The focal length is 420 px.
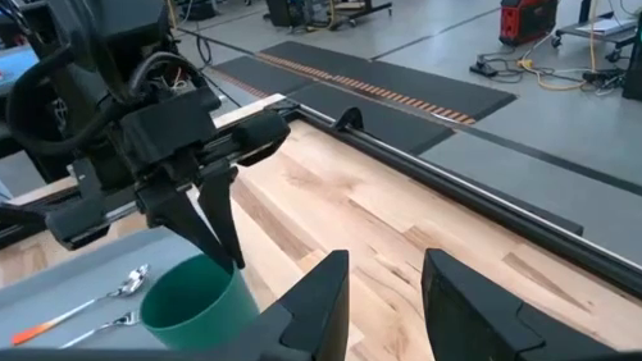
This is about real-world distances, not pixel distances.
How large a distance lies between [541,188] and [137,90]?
88.75 inches

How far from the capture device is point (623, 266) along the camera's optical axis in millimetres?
407

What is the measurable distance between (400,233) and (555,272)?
0.195m

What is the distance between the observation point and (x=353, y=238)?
569 mm

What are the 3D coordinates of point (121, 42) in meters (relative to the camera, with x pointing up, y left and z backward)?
(0.083, 0.120, -0.260)

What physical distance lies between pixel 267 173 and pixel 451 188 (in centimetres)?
33.8

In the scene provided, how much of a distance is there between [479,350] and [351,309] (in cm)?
41.2

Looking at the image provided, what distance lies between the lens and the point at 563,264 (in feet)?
1.481

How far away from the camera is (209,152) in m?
0.332

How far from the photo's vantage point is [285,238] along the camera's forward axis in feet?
1.960

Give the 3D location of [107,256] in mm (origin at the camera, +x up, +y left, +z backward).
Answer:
(-111, 308, -614)

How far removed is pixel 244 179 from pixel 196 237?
1.480ft

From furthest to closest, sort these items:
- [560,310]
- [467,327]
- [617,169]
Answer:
[617,169]
[560,310]
[467,327]

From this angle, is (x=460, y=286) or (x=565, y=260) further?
(x=565, y=260)

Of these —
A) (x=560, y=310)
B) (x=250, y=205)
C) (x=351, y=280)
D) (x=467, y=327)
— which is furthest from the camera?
(x=250, y=205)

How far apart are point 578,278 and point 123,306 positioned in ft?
1.777

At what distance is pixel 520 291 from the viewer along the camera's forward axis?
434mm

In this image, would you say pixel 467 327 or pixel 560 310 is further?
pixel 560 310

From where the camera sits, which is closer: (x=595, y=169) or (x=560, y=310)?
(x=560, y=310)

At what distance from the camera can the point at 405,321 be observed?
0.432 metres

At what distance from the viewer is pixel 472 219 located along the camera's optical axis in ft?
1.814

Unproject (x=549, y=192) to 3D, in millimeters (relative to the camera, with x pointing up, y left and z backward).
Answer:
(-63, -1189, -2080)

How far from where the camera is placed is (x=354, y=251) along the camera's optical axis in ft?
1.787
